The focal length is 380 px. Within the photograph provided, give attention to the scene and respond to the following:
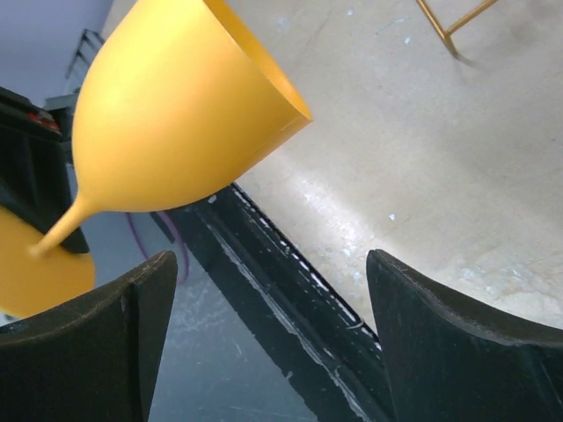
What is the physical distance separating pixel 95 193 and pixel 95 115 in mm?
38

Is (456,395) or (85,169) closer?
(456,395)

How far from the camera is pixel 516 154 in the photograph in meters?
0.31

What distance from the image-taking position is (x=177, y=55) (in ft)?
0.42

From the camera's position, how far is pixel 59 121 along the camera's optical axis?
0.42 meters

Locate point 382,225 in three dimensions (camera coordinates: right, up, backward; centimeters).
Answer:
(9.7, -1.4, -37.0)

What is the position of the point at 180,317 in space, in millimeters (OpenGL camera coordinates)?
(-138, -146, -517)

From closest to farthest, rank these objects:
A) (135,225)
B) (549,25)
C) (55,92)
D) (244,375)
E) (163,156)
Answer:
1. (163,156)
2. (549,25)
3. (244,375)
4. (135,225)
5. (55,92)

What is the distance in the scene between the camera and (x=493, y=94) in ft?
1.04

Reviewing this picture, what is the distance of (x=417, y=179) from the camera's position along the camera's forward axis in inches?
13.86

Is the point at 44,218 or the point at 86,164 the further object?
the point at 44,218

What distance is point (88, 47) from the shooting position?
25.68 inches

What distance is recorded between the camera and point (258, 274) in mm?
445

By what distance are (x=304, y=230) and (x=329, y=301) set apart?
0.262 ft

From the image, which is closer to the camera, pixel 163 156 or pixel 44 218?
pixel 163 156

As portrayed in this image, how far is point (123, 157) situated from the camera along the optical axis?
14.7 centimetres

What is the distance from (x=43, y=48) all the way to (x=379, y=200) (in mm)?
616

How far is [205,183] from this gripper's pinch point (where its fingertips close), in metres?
0.04

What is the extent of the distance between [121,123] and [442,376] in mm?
130

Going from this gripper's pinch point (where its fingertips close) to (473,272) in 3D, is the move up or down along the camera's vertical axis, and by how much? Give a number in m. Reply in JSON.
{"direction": "down", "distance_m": 0.035}

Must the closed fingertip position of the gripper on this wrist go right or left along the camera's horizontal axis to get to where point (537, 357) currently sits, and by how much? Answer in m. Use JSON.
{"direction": "right", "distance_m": 0.040}

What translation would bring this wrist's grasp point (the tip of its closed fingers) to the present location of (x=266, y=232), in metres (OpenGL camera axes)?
(-0.013, -0.007, -0.293)

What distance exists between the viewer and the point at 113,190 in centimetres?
16.1

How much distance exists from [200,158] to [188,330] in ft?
1.36

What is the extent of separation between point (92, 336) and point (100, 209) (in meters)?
0.12

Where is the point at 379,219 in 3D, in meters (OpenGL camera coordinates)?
(0.095, -0.008, -0.372)

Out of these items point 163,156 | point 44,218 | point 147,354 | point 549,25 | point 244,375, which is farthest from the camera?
point 244,375
